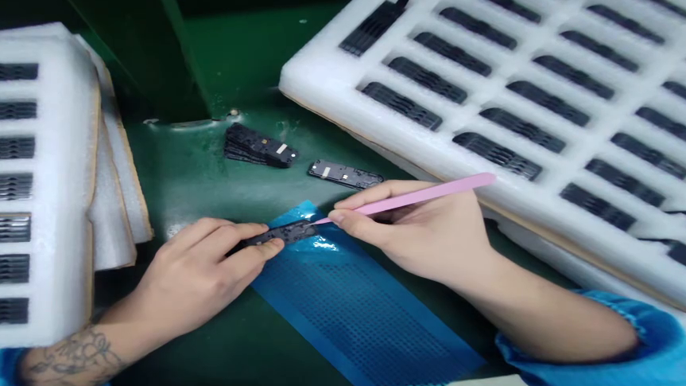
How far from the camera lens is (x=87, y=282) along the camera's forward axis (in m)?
0.12

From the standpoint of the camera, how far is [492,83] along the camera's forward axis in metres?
0.25

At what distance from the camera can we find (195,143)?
222 mm

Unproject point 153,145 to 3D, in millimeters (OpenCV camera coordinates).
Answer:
(-180, -65, 210)

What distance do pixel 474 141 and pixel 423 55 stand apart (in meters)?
0.09

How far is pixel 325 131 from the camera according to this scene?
268 millimetres

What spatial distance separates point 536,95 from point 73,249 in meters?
0.37

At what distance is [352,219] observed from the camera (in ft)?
0.66

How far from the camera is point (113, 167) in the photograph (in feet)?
0.54

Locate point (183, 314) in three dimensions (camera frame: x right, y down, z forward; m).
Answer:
(-0.103, 0.108, 0.133)

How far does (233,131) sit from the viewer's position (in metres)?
0.22

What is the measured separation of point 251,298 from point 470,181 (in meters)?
0.21

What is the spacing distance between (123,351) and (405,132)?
0.965 ft

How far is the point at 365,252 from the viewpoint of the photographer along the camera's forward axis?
250 millimetres

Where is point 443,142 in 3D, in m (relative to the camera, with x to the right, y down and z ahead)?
(0.067, -0.046, 0.226)

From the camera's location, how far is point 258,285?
21.0cm

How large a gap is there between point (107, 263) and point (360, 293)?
21.9 centimetres
